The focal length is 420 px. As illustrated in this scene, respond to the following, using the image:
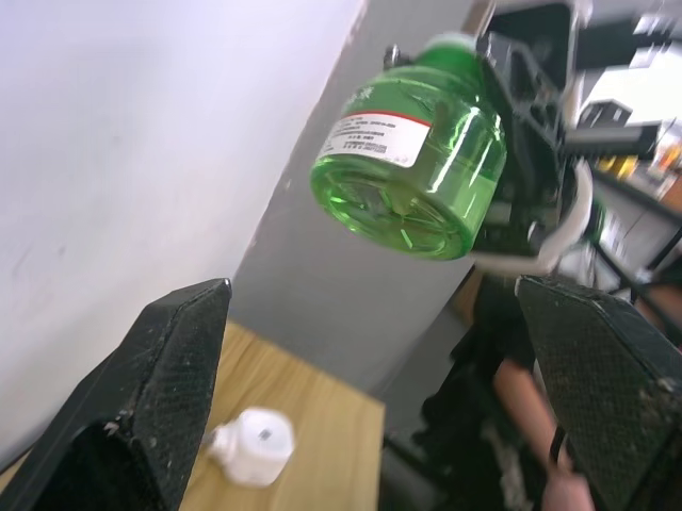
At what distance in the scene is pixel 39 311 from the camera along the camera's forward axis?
25.3cm

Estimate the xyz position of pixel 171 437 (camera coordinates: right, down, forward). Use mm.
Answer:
(-27, 29, 67)

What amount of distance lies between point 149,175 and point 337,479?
0.342 meters

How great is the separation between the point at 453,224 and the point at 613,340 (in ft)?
0.175

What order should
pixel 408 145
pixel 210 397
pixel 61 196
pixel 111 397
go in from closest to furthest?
pixel 111 397 < pixel 210 397 < pixel 408 145 < pixel 61 196

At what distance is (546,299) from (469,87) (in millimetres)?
64

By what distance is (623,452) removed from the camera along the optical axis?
0.066m

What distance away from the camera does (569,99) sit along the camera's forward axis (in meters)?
0.168

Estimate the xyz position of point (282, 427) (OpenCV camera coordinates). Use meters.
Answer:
(-0.057, 0.173, 0.421)

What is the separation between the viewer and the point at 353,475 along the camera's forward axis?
0.444 metres

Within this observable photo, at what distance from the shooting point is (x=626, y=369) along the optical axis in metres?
0.067

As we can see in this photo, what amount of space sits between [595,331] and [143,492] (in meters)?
0.080

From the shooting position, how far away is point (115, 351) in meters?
0.068

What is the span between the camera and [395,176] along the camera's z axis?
0.110 metres

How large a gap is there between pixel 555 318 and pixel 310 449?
414mm

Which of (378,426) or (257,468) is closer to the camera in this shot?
(257,468)

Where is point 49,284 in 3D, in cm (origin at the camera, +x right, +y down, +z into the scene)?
(-17.4, 1.8, 25.0)

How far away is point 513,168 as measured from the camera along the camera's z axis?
0.450 ft

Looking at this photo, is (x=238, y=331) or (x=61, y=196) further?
(x=238, y=331)

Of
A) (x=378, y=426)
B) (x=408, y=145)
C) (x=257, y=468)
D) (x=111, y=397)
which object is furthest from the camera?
(x=378, y=426)

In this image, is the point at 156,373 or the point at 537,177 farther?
the point at 537,177

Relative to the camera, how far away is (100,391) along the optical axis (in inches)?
2.43
